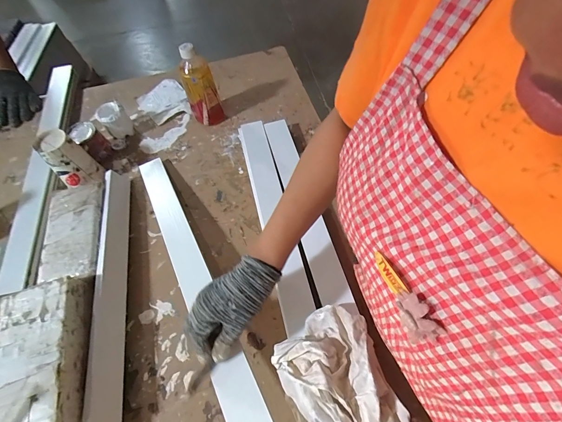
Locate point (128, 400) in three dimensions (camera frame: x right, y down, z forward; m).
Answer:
(-0.230, 0.285, 0.464)

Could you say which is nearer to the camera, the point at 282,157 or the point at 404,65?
the point at 404,65

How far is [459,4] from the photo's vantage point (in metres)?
0.176

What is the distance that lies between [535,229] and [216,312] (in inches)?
12.23

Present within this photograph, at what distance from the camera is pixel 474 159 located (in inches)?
6.91

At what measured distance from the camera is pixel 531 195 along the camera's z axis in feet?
0.508

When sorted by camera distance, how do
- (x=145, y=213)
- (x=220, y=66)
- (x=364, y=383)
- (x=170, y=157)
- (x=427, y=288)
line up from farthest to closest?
(x=220, y=66)
(x=170, y=157)
(x=145, y=213)
(x=364, y=383)
(x=427, y=288)

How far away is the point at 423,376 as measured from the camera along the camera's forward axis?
0.220 m

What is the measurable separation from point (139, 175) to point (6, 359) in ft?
1.329

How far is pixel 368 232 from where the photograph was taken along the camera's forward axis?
24.0cm

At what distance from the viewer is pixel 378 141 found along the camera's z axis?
0.235 m

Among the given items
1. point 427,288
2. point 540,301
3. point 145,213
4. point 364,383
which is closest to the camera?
point 540,301

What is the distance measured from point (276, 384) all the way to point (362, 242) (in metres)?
0.310

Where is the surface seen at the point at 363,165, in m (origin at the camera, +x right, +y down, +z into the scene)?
(0.067, -0.037, 0.248)

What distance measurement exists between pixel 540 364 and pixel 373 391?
0.233 metres

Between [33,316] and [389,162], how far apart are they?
529 millimetres

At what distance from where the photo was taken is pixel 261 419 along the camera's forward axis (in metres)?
0.364

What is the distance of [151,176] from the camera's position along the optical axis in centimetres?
66.4

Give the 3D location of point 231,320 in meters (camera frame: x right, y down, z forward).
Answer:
(-0.060, 0.132, 0.370)

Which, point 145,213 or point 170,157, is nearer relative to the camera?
point 145,213

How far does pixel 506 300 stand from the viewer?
15.7cm

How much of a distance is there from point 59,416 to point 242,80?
0.783 metres

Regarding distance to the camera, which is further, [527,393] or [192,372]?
[192,372]
